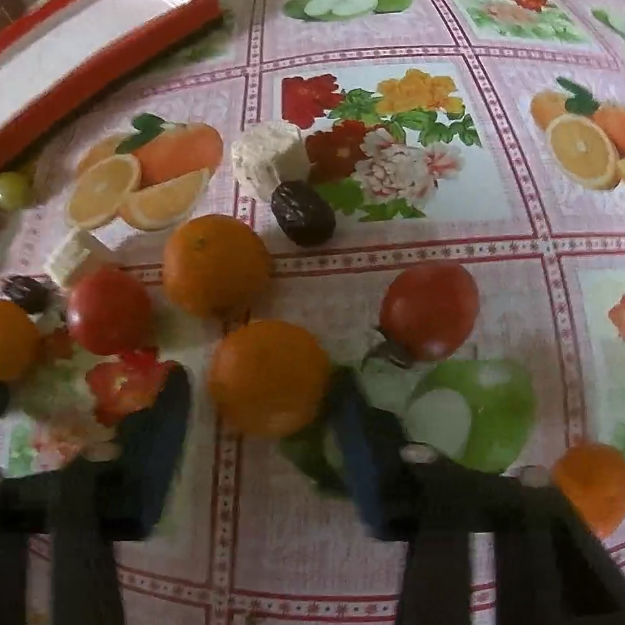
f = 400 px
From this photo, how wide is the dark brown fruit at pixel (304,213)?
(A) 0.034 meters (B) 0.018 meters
(B)
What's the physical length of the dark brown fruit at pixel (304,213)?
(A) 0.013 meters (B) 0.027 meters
(B)
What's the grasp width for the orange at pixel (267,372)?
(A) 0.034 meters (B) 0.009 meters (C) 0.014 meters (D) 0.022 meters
(A)
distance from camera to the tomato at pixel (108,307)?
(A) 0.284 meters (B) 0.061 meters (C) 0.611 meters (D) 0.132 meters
(D)
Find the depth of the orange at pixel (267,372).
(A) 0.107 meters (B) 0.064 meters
(A)
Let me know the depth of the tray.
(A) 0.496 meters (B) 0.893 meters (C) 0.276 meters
(C)
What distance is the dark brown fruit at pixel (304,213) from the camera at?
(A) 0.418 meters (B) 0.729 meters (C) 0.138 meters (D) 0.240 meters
(C)
